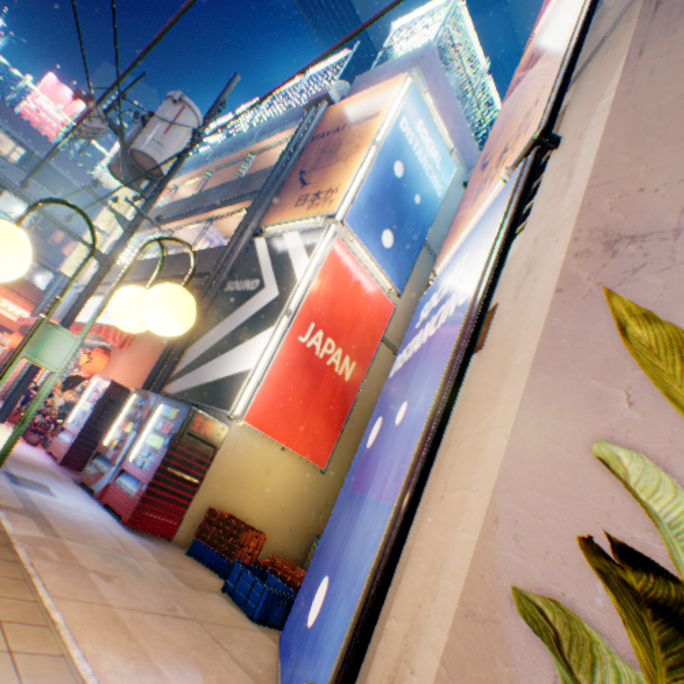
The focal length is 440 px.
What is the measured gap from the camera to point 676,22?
300 centimetres

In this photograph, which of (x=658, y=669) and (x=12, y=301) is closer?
(x=658, y=669)

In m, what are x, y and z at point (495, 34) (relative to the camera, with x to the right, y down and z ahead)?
(7.46, -15.19, 22.94)

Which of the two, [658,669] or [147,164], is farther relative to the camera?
[147,164]

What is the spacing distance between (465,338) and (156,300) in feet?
6.15

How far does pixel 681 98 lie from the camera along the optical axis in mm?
2643

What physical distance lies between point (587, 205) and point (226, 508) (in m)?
7.17

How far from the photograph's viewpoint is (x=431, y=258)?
39.8 feet

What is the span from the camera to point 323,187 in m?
10.1

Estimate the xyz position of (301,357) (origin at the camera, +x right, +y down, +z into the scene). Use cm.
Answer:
(-84, 33, 868)

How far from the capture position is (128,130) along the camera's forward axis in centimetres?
7855

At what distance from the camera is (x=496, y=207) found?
3694 millimetres

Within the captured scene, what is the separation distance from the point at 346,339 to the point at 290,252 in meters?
2.24

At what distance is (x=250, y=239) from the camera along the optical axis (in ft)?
35.6

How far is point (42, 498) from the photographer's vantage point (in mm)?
5666

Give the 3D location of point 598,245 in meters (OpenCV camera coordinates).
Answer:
(1.32, -0.49, 2.41)

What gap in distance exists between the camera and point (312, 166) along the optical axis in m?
11.0

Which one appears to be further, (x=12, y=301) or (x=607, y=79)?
(x=12, y=301)

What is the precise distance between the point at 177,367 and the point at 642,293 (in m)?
8.92

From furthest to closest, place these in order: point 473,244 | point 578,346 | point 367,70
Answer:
point 367,70, point 473,244, point 578,346

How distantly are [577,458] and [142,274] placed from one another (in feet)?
50.7

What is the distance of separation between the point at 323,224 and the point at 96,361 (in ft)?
23.3

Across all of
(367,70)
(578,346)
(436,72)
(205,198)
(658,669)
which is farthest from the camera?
(367,70)
